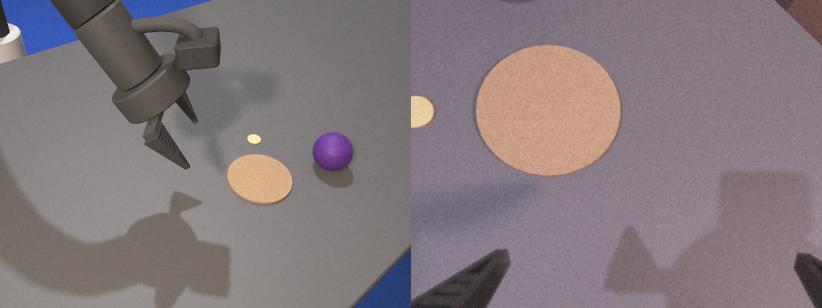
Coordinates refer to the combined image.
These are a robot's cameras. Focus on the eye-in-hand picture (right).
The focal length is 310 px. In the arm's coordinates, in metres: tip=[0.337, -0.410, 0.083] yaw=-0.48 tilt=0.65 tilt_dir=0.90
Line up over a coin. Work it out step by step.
Coin: at (415, 112)
Going straight down, the gripper lands at: (627, 253)
Error right in the picture ≈ -0.137 m
Error up in the picture ≈ 0.086 m
Picture right, in the arm's axes = (cos(yaw), sin(yaw)) = (cos(-0.48), sin(-0.48)) = (0.887, -0.462)
Picture up, in the arm's axes = (-sin(yaw), cos(yaw)) = (0.462, 0.887)
Move = error right · picture right + error up · picture up = -0.137 · (0.887, -0.462) + 0.086 · (0.462, 0.887) = (-0.082, 0.140) m
Goal = tip + move = (0.337, -0.410) + (-0.082, 0.140) = (0.255, -0.270) m
Length of the move = √((-0.082)² + 0.140²) = 0.162 m
Lined up already (within 0.02 m)? 0.162 ≥ 0.02, so no
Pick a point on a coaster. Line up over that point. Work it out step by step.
Coaster: at (548, 110)
Going straight down, the gripper lands at: (627, 253)
Error right in the picture ≈ -0.056 m
Error up in the picture ≈ 0.093 m
Picture right, in the arm's axes = (cos(yaw), sin(yaw)) = (cos(-0.48), sin(-0.48)) = (0.887, -0.462)
Picture up, in the arm's axes = (-sin(yaw), cos(yaw)) = (0.462, 0.887)
Move = error right · picture right + error up · picture up = -0.056 · (0.887, -0.462) + 0.093 · (0.462, 0.887) = (-0.007, 0.108) m
Goal = tip + move = (0.337, -0.410) + (-0.007, 0.108) = (0.330, -0.302) m
Length of the move = √((-0.007)² + 0.108²) = 0.108 m
Lined up already (within 0.02 m)? 0.108 ≥ 0.02, so no
